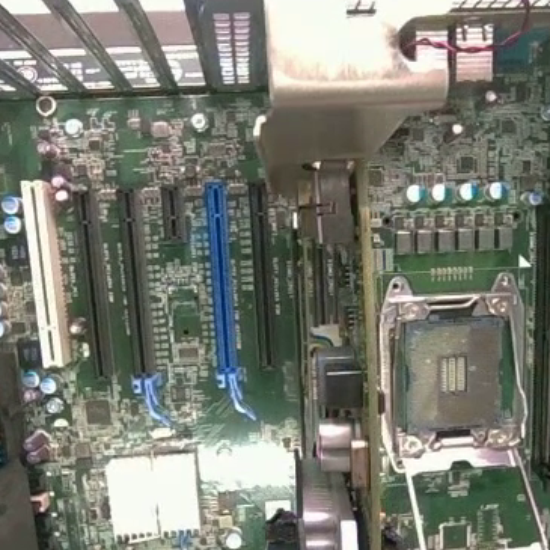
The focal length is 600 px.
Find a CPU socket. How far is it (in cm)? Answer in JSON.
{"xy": [449, 347], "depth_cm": 30.2}
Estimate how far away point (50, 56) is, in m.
0.220
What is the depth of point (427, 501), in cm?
31.9
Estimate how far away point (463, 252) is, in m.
0.297
